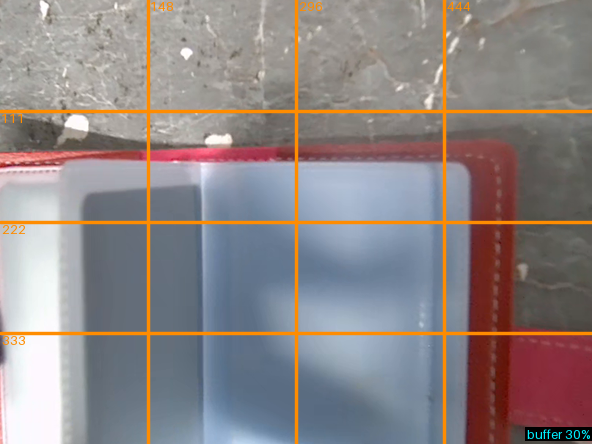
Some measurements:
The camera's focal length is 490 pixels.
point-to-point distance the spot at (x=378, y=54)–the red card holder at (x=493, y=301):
2.5 inches.
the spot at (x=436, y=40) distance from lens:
4.9 inches.
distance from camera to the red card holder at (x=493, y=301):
4.5 inches.
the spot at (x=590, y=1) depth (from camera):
4.5 inches.
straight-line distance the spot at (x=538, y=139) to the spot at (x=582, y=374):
2.0 inches.
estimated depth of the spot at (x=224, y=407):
5.1 inches.
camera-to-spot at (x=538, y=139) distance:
4.7 inches.
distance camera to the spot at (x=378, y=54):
5.0 inches.
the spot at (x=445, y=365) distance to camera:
4.6 inches.
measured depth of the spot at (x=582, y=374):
4.5 inches.
